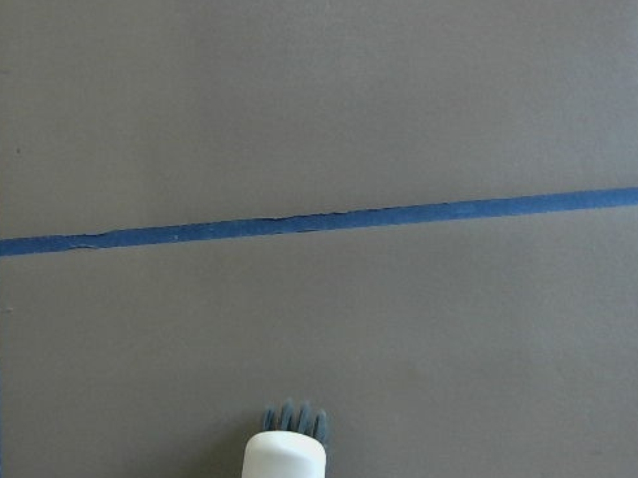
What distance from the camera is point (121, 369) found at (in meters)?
0.34

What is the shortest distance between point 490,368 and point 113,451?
21.9 centimetres

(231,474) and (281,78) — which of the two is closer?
(231,474)

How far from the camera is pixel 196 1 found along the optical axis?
1.194ft

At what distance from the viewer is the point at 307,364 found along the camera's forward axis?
0.34 meters

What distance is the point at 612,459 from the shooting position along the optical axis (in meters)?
0.33

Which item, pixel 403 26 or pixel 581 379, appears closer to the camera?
pixel 581 379

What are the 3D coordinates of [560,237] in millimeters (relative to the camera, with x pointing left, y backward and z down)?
(-135, -340, -1)

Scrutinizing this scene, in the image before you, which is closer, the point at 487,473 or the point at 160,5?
the point at 487,473

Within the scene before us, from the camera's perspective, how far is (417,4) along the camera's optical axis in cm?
35.7

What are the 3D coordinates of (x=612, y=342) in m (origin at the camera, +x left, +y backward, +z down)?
(-0.162, -0.332, 0.057)

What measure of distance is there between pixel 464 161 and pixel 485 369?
0.12 m

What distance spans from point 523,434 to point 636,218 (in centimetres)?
13.5

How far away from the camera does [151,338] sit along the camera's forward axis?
0.34m

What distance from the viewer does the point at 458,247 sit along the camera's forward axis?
13.45 inches

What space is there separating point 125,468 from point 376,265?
0.18 m

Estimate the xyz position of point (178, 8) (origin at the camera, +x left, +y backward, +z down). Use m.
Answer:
(0.084, -0.364, -0.138)

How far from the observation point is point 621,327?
1.092 feet

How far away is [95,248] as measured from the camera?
0.35 m

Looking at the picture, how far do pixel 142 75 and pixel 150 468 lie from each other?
0.754 feet

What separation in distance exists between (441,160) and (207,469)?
8.69 inches
